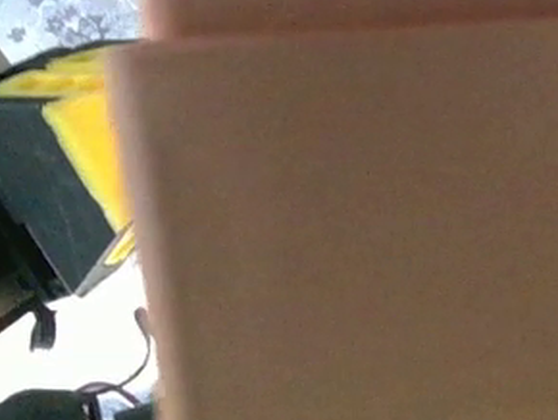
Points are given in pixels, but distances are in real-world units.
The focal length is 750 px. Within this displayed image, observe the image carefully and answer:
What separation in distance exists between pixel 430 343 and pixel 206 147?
20 mm

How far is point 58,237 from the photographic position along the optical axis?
208 millimetres

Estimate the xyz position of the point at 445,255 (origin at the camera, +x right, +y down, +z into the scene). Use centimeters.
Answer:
(1.1, 0.3, 4.9)

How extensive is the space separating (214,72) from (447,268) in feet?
0.065

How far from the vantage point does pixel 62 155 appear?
7.40 inches

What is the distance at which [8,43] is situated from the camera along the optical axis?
63.5 cm

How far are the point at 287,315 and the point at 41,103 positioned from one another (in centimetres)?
15.1

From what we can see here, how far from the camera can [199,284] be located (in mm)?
49

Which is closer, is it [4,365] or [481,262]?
[481,262]

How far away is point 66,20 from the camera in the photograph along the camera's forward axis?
2.094 ft

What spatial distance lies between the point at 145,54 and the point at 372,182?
0.015 meters

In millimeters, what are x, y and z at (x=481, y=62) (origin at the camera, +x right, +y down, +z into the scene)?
(12, -9, 44)

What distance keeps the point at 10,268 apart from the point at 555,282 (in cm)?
20.6

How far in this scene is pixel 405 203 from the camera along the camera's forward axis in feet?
0.155

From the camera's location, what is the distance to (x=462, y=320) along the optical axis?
51 mm

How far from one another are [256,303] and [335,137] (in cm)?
1.2

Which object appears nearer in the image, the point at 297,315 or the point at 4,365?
the point at 297,315

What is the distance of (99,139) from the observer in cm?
18.5

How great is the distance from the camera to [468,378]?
5.3cm

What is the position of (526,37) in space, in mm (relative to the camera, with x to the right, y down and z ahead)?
(15, -10, 44)
